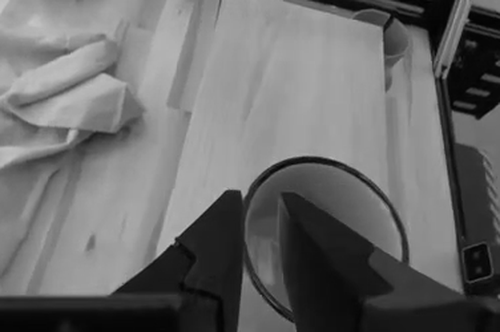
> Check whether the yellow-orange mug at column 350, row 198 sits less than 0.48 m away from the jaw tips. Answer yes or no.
yes
